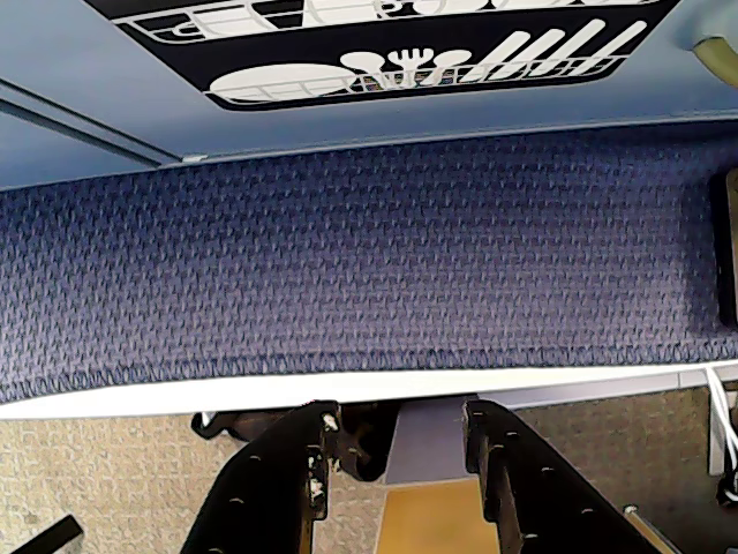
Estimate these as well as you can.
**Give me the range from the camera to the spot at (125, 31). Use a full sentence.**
The camera sees the spot at (125, 31) at a depth of 7.5 inches.

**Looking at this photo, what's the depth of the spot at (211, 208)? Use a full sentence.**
In this image, the depth of the spot at (211, 208) is roughly 13.8 inches.

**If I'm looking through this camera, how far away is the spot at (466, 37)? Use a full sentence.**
Along the camera's viewing axis, the spot at (466, 37) is 8.5 inches out.

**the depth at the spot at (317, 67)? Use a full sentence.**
As far as I can tell, the spot at (317, 67) is 9.2 inches from the camera.

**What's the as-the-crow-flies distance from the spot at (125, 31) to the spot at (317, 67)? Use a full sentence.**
The vector from the spot at (125, 31) to the spot at (317, 67) has a length of 2.5 inches.

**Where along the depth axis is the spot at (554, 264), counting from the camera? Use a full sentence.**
The camera sees the spot at (554, 264) at a depth of 13.9 inches.

